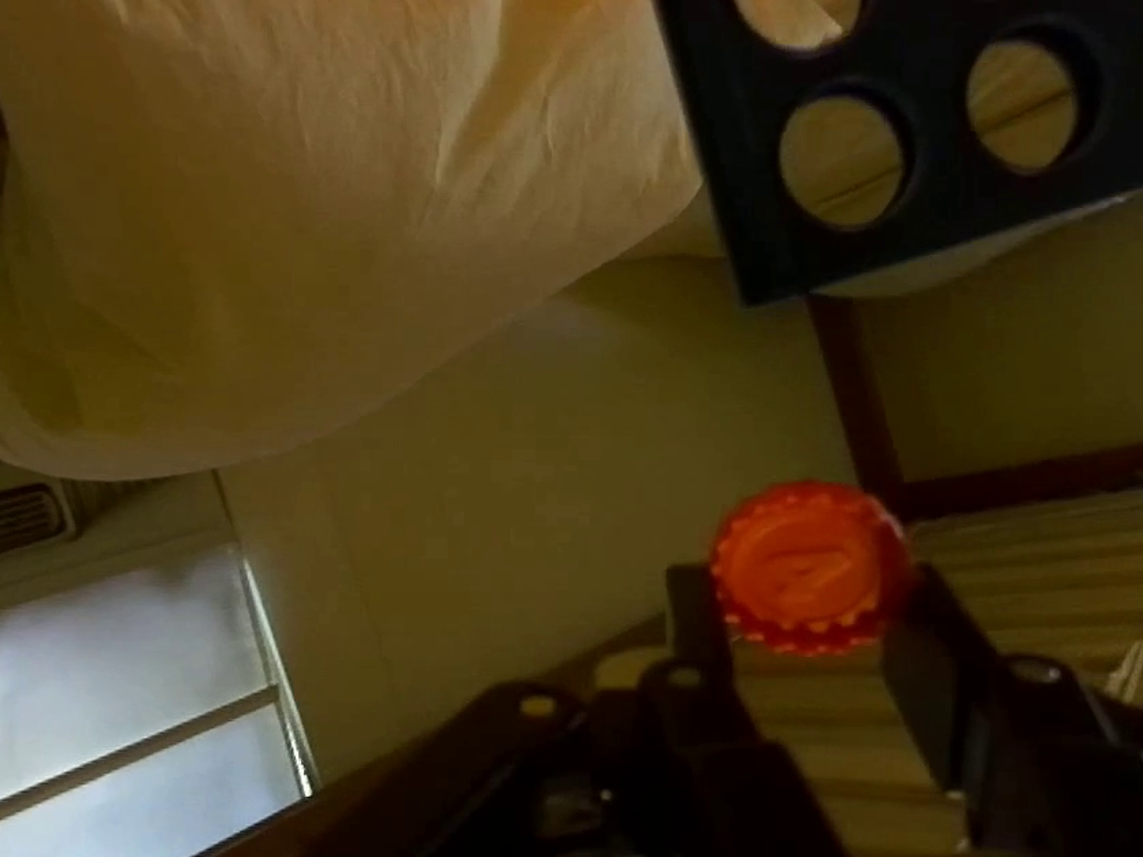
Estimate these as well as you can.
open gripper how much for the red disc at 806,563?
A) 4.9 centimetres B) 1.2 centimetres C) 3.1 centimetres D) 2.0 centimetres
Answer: C
